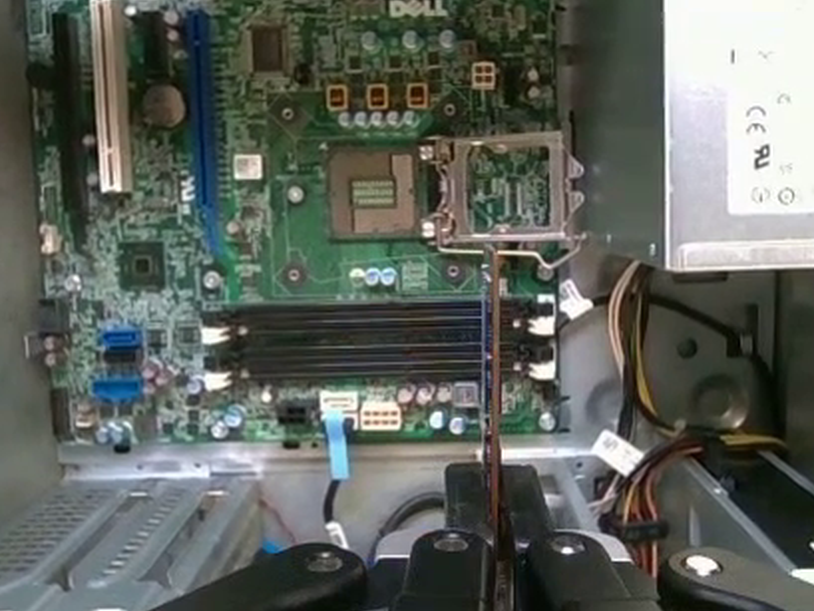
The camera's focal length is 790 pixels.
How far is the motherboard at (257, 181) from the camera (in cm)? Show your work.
True size ≈ 24.5 cm
Edge pixels: (40, 185), (565, 177)
Size in pixels = √((565 - 40)² + (185 - 177)²) = 525 px
Depth = focal length × true size / size in pixels = 790 × 24.5 / 525 = 36.9 cm
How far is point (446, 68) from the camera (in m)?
0.36
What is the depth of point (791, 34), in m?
0.22
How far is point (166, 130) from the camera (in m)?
0.37
